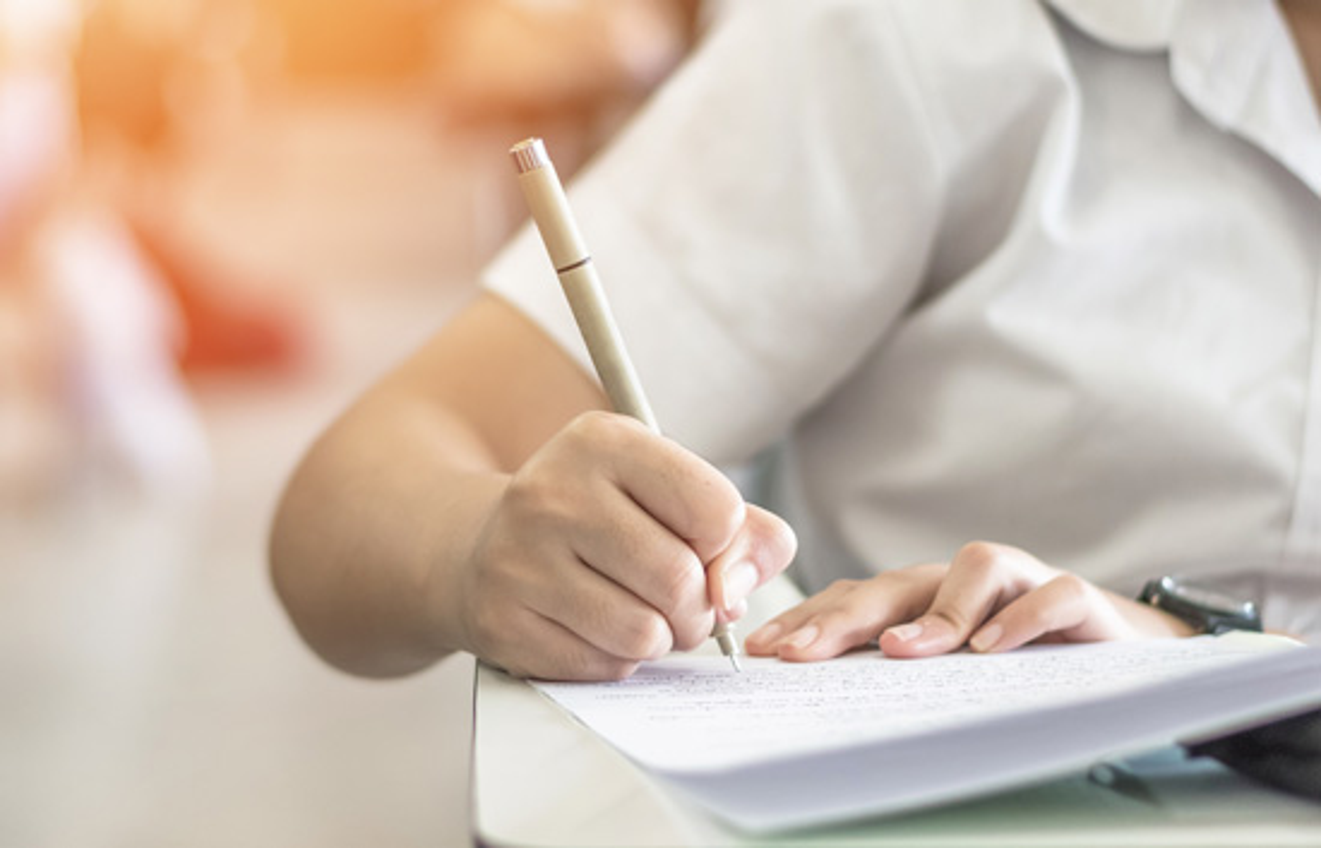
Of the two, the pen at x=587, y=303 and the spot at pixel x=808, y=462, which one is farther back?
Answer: spot at pixel x=808, y=462
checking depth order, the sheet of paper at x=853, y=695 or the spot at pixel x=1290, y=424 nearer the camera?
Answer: sheet of paper at x=853, y=695
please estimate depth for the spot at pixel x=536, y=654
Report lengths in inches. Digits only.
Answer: 25.6
